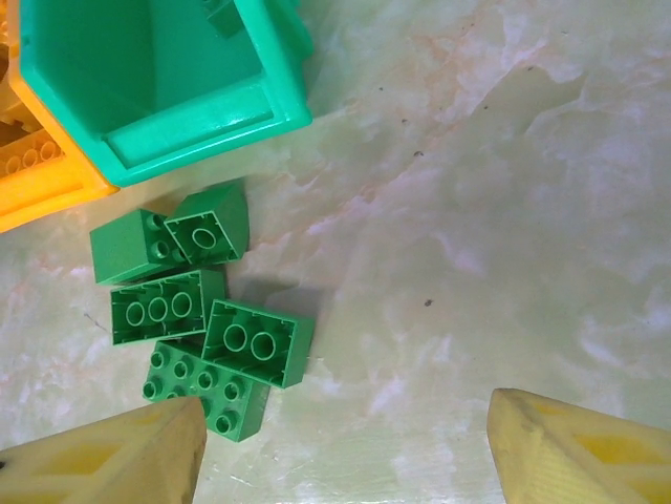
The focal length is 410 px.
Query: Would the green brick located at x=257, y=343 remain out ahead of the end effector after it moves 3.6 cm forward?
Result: yes
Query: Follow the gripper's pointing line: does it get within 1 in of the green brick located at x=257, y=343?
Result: no
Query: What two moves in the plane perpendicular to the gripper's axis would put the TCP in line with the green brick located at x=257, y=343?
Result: 4.0 cm to the left, 4.9 cm down
